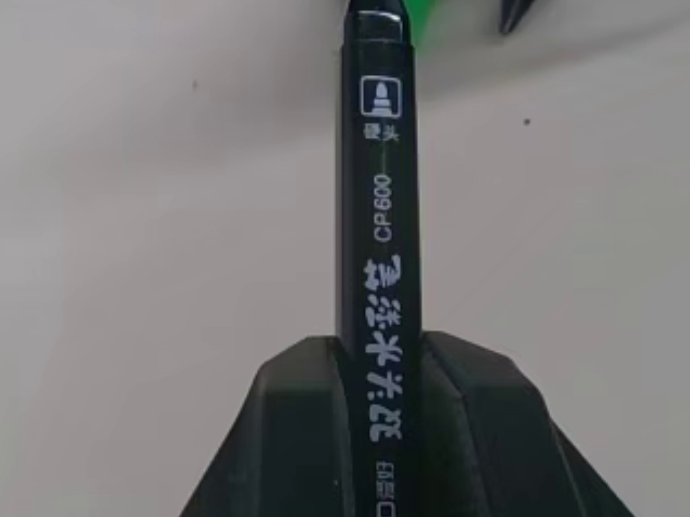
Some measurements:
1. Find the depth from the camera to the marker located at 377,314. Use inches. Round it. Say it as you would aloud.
Four inches.
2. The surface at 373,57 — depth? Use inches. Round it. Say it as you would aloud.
Four inches.
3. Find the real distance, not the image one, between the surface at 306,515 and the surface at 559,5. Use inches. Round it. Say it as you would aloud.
Nine inches.
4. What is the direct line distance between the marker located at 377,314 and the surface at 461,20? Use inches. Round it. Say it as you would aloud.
Seven inches.
